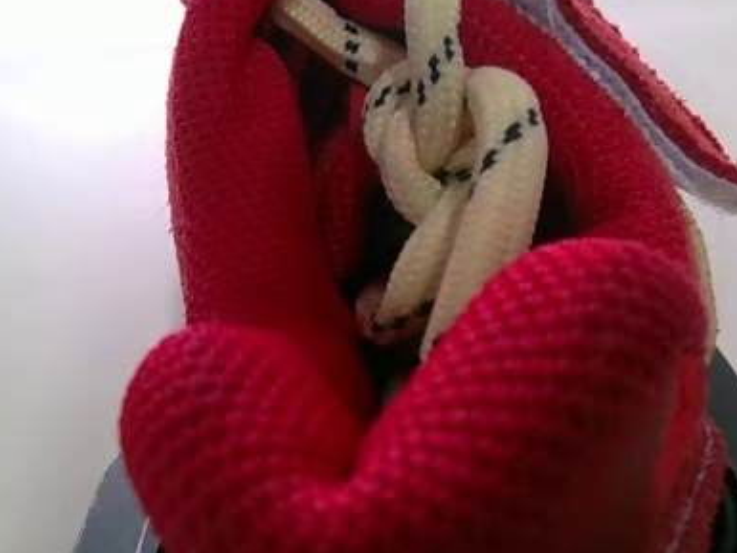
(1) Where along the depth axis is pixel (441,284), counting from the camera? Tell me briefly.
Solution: I'd estimate 0.06 metres.
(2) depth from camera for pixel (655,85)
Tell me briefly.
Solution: About 0.08 metres.
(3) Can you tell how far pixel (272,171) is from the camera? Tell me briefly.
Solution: I'd estimate 0.07 metres.
